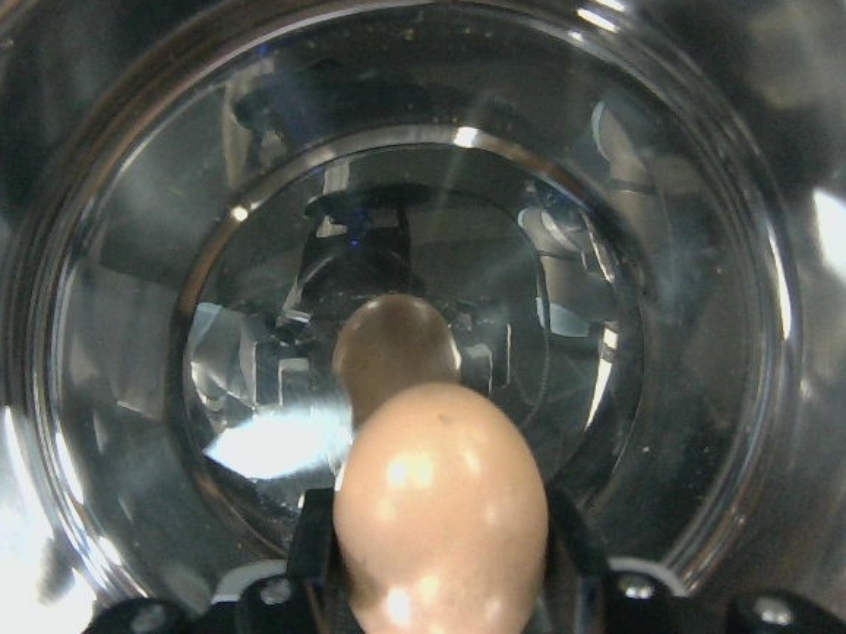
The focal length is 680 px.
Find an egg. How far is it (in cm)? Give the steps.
Position in the image: (441, 501)
Opposite edges: (334, 508), (546, 508)
Apparent size = 546 - 334 = 212 px
Actual size ~ 4.3 cm
Depth = focal length * actual size / apparent size = 680 * 4.3 / 212 = 13.8 cm
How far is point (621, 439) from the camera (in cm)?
21.4
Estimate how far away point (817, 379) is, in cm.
17.5
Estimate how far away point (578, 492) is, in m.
0.216
